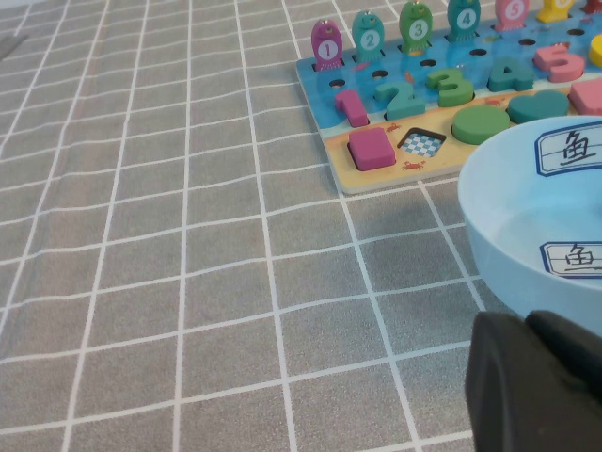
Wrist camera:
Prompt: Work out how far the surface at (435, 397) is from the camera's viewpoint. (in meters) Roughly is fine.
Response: 0.24 meters.

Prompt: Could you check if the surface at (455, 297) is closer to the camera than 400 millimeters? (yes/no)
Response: Yes.

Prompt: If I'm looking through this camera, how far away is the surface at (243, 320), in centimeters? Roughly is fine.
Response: 28 centimeters.

